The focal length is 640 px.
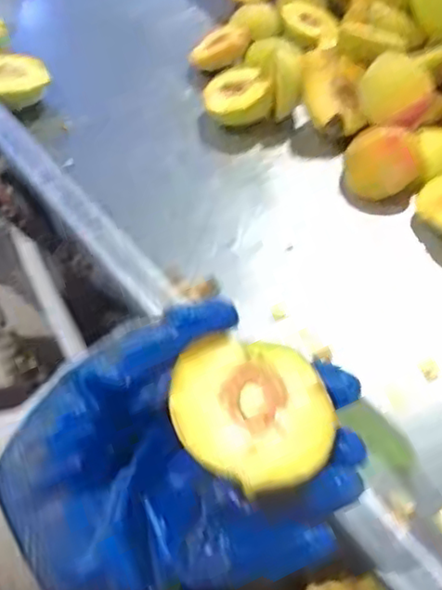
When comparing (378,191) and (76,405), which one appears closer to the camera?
(76,405)

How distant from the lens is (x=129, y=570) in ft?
0.841

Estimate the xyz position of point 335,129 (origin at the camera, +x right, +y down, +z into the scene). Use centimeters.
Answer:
(9.4, -13.7, 51.6)

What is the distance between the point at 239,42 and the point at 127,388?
43.1cm

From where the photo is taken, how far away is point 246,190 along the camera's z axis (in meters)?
0.504

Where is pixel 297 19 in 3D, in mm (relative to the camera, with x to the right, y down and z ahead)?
(78, -279, 626)

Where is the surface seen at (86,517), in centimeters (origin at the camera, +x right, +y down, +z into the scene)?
(-5.1, 8.4, 25.4)

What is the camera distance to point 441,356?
40.9 cm

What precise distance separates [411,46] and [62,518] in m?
0.514

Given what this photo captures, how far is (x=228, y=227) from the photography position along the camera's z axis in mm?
481

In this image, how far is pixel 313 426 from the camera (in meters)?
0.250

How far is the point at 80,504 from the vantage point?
0.834ft

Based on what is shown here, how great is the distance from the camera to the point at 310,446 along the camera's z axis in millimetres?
246

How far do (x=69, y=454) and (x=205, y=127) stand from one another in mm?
360

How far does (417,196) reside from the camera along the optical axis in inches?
18.98

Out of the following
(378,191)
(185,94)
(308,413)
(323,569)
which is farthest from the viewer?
(323,569)

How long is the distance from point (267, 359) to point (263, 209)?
247 millimetres

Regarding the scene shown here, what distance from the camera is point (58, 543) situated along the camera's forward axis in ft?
0.822

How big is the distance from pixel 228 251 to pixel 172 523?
0.239 metres

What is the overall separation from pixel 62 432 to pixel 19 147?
0.956 feet

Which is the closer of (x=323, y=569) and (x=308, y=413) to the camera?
(x=308, y=413)

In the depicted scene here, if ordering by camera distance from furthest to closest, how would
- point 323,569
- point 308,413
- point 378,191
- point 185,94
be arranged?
point 323,569 → point 185,94 → point 378,191 → point 308,413

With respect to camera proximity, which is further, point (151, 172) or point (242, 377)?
point (151, 172)
